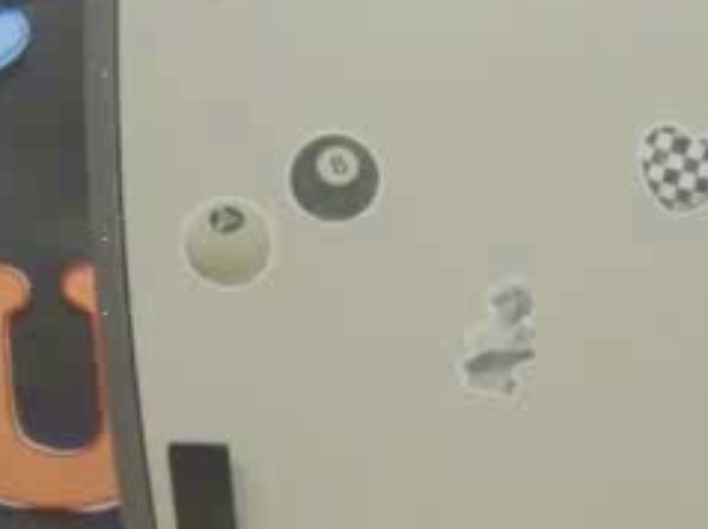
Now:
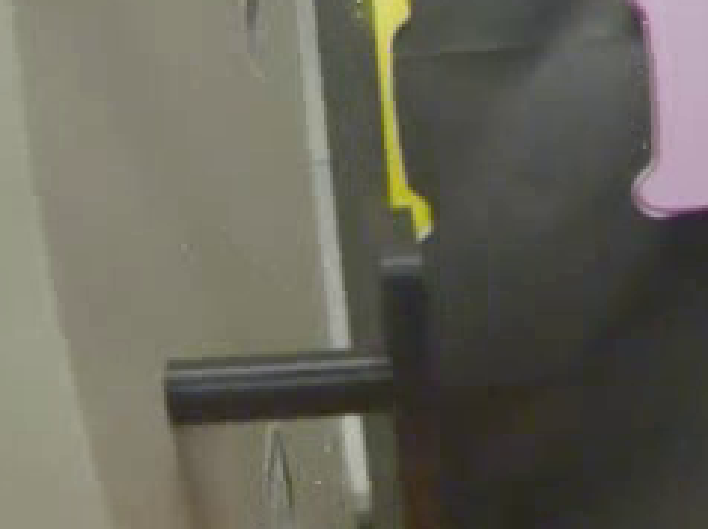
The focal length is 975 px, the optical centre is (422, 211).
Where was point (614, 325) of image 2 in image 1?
out of view
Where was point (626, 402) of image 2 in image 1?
out of view
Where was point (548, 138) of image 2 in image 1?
out of view
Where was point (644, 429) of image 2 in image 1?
out of view
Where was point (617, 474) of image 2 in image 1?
out of view
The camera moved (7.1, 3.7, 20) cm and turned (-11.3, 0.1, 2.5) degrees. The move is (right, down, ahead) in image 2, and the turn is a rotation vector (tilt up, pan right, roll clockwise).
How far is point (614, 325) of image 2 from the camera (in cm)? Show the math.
Same point in image 1: out of view, so can't triangulate
Estimated depth ≈ 105.9 cm
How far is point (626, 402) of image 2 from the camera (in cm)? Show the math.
Same point in image 1: out of view, so can't triangulate
Estimated depth ≈ 108.1 cm
